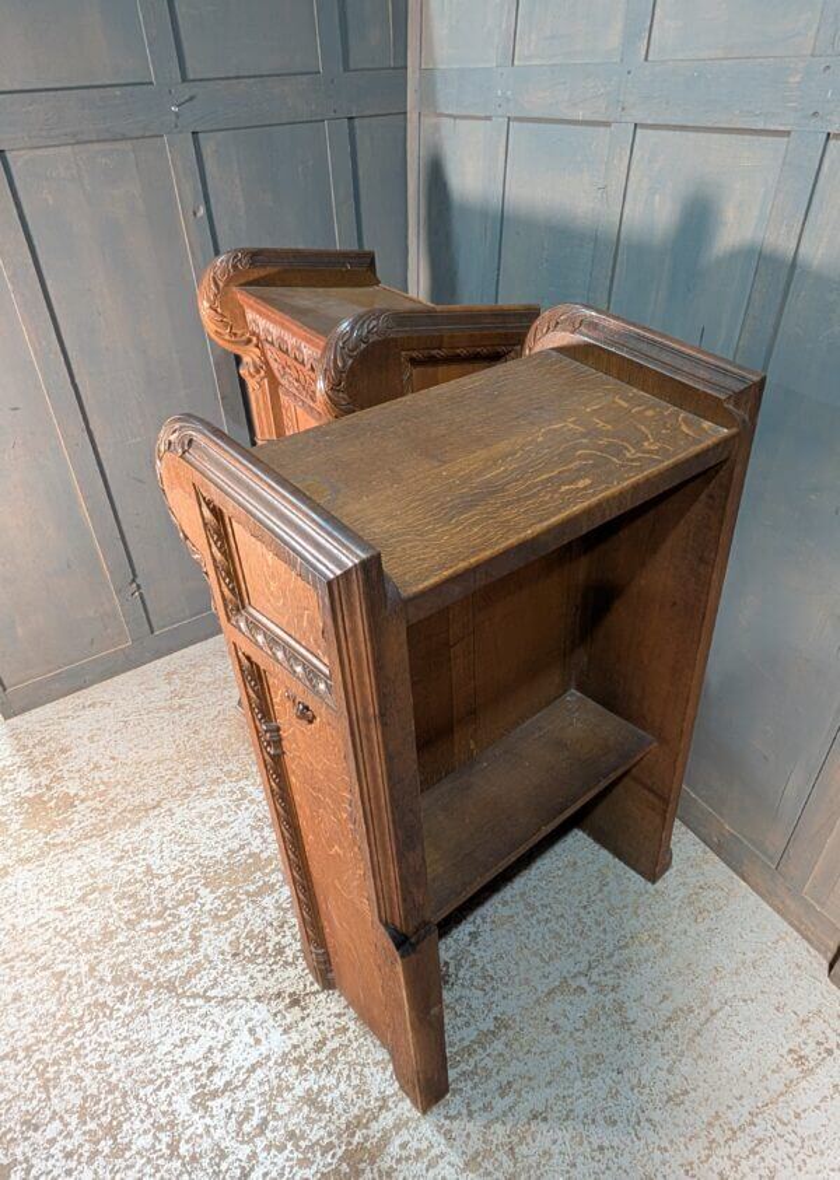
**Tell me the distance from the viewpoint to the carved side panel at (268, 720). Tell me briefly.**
I'd say 1.23 meters.

